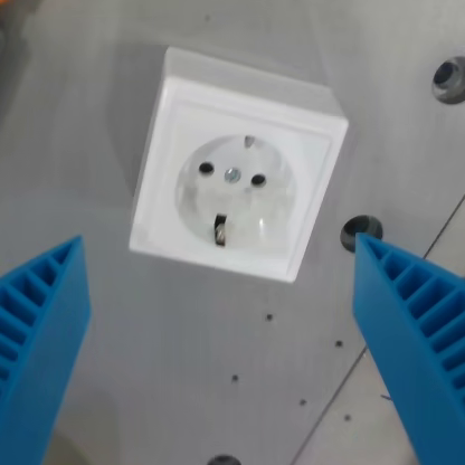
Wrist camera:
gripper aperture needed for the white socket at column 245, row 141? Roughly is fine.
~6 centimeters
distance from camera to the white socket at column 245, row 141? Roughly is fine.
~23 centimeters
